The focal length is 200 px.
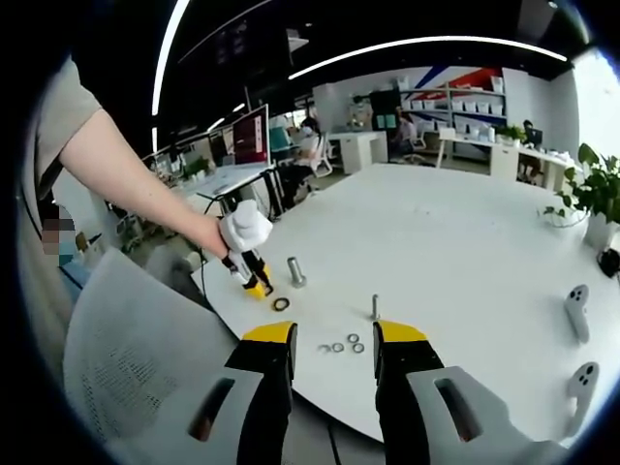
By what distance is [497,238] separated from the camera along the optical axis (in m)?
0.40

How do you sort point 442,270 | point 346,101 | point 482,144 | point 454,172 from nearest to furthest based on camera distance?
point 442,270, point 454,172, point 482,144, point 346,101

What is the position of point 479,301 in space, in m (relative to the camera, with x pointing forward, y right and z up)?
(0.278, 0.274, -0.124)

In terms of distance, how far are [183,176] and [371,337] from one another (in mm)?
4005

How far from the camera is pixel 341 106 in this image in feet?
16.40

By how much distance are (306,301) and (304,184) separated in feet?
8.53

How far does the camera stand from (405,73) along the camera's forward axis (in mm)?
4000

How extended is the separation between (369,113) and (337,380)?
16.747 ft

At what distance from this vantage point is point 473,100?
125.44 inches

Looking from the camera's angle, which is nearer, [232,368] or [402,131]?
[232,368]

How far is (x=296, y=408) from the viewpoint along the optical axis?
20.0 centimetres

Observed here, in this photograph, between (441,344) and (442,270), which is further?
(442,270)

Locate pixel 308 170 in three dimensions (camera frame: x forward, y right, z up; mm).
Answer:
(2678, -238, 847)

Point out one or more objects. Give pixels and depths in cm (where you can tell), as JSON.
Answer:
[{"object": "large white table", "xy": [466, 251], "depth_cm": 39.8}, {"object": "plant", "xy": [592, 194]}, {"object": "monitor", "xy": [250, 130], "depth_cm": 75.0}, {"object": "grey mesh chair", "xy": [125, 350]}, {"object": "dark ceiling", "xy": [387, 25]}]

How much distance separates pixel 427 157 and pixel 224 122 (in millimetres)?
5175

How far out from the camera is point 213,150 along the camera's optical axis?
427.8cm

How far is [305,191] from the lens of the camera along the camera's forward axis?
289.2 centimetres

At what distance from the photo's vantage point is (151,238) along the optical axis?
3066mm
